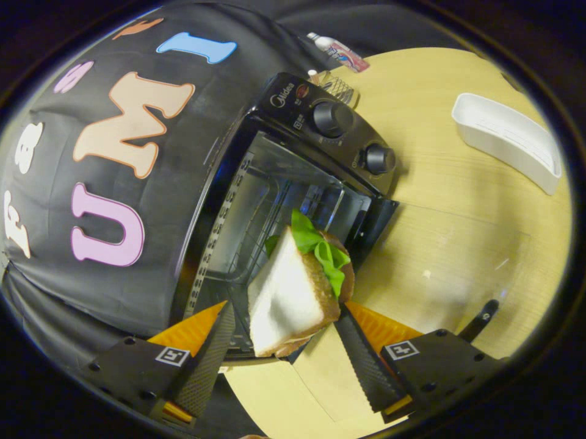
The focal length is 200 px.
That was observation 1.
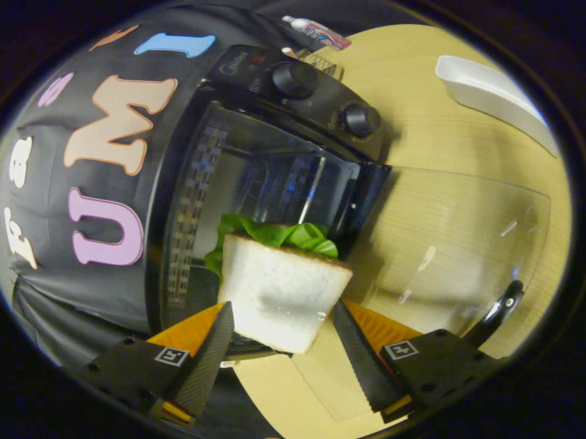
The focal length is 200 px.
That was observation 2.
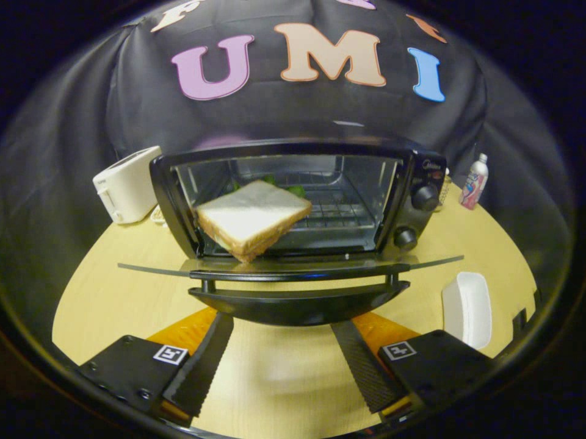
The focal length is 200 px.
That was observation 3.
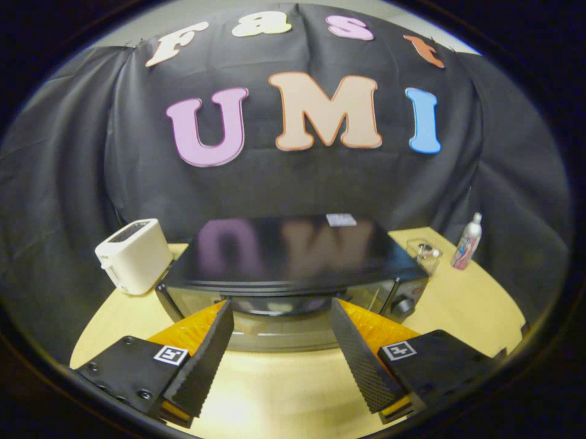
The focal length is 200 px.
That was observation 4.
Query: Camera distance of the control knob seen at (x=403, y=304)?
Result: 20.2 cm
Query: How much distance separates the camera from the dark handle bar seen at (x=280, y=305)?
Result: 18.4 cm
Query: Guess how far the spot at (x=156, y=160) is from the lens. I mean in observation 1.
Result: 45.0 cm
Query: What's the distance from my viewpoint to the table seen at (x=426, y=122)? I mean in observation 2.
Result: 15.7 cm
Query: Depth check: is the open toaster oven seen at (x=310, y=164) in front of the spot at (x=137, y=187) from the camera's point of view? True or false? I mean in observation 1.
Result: true
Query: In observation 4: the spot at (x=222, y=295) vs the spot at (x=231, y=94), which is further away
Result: the spot at (x=231, y=94)
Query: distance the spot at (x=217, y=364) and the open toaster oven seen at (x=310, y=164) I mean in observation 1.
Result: 18.1 cm
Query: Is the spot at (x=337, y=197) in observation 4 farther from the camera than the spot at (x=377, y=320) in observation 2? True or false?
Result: true
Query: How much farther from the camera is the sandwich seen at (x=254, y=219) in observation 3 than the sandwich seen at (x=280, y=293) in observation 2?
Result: 8.5 cm
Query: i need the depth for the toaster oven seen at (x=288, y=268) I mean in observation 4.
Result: 22.5 cm
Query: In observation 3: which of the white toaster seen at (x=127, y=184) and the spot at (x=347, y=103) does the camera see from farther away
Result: the spot at (x=347, y=103)
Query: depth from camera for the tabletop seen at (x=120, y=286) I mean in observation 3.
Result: 23.1 cm
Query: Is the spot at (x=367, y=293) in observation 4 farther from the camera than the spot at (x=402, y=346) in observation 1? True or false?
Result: true
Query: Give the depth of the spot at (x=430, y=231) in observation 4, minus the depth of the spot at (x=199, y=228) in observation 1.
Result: 54.3 cm
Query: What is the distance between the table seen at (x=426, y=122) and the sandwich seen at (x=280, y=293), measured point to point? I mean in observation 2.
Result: 24.3 cm
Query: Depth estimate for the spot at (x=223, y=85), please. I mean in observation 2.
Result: 9.2 cm
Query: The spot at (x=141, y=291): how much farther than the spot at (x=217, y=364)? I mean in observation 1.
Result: 43.5 cm
